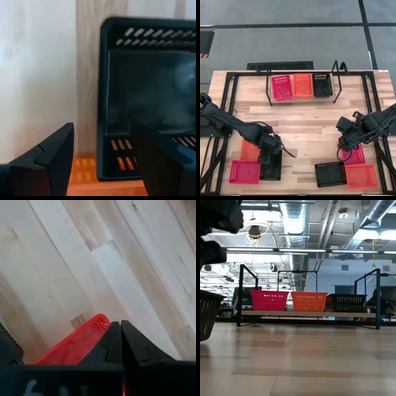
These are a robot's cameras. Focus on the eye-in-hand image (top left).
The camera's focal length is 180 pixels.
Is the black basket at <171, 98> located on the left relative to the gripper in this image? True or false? false
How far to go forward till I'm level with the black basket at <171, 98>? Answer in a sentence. Along where the gripper points, the separation between its tips and the black basket at <171, 98> is 7.1 cm.
